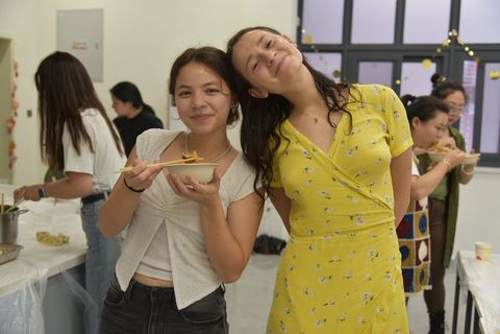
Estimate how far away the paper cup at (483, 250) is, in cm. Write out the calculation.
Opposite edges: (483, 242), (483, 260)
True span ≈ 8.0 cm
Span in the image = 260 − 242 = 18 px
Focal length ≈ 480 px
Depth = focal length × true span ÷ span in the image = 480 × 8.0 ÷ 18 = 213.3 cm
